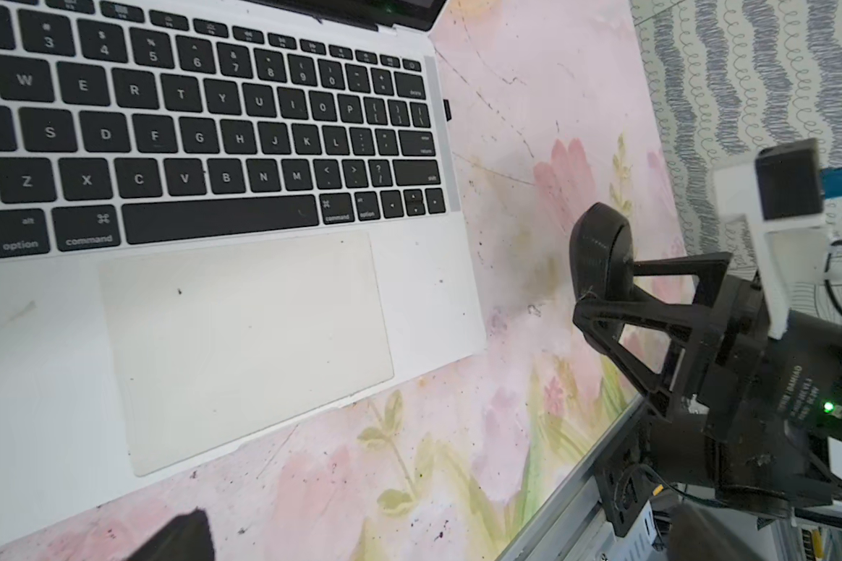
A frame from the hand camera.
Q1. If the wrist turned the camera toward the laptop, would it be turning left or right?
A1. left

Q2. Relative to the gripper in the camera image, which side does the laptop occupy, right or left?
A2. left

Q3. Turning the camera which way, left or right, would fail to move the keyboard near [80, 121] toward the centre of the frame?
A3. right

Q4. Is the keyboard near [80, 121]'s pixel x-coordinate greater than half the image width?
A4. no

